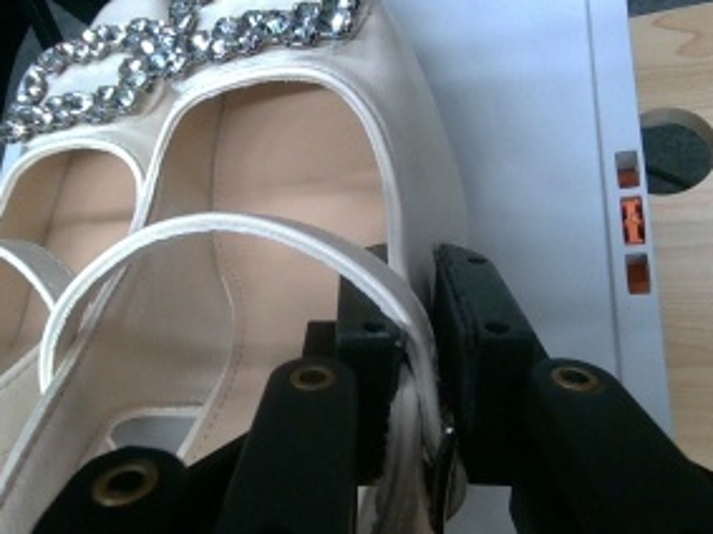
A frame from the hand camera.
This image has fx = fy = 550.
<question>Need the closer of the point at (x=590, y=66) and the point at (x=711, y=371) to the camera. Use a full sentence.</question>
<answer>Between the point at (x=590, y=66) and the point at (x=711, y=371), the lens is nearest to the point at (x=590, y=66).</answer>
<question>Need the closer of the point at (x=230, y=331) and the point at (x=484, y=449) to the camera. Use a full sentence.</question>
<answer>Between the point at (x=230, y=331) and the point at (x=484, y=449), the lens is nearest to the point at (x=484, y=449).</answer>
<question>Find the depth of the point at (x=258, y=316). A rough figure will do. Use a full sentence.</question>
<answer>Seen from the camera, the point at (x=258, y=316) lies at a depth of 6 inches.</answer>
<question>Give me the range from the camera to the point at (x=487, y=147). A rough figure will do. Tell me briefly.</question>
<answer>The depth of the point at (x=487, y=147) is 6 inches.</answer>
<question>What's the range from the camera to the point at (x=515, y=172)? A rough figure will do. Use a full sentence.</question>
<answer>In camera coordinates, the point at (x=515, y=172) has a depth of 6 inches.</answer>
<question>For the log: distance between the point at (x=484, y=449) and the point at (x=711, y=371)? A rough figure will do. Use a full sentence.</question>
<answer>Measured point to point, the point at (x=484, y=449) and the point at (x=711, y=371) are 10 inches apart.</answer>
